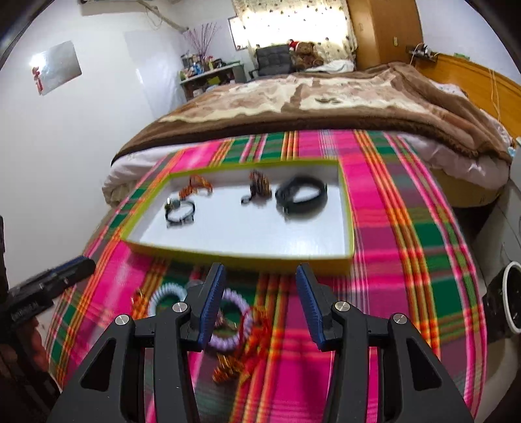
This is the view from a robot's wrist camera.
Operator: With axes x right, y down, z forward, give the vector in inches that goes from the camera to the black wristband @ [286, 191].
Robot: (1.3, -1.3, 9.6)
